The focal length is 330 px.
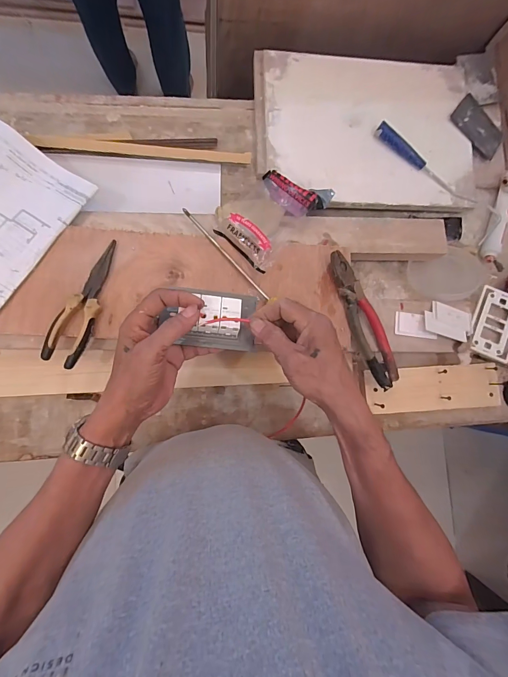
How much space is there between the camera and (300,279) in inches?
21.05

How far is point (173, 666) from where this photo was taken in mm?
180

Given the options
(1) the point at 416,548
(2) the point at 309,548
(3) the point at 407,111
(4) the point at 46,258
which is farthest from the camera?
(3) the point at 407,111

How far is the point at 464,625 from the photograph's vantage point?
11.79 inches

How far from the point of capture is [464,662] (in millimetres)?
219

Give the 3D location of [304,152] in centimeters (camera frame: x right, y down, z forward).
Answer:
(9.1, -33.7, 60.1)

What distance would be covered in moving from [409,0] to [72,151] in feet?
2.221

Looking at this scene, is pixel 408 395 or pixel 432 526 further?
pixel 408 395

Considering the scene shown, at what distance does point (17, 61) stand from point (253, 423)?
2.299 m

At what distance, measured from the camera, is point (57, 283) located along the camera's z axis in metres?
0.487

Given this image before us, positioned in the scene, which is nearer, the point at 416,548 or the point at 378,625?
the point at 378,625

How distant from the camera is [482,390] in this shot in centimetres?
61.2

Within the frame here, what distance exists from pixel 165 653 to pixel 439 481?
173.6 centimetres

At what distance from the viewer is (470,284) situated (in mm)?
603

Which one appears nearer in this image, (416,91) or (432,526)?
(432,526)

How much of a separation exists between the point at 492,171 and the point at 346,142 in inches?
11.95

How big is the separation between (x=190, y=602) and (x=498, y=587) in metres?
2.044

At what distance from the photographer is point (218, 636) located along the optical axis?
19.8 centimetres

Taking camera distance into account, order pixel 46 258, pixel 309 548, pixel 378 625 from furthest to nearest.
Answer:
1. pixel 46 258
2. pixel 309 548
3. pixel 378 625

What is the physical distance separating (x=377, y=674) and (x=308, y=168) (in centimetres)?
64.1

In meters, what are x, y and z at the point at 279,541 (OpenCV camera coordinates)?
(0.021, 0.163, 0.268)

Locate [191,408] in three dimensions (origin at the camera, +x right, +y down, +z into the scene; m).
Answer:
(-0.106, 0.120, 0.568)

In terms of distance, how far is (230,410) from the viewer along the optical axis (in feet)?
1.873
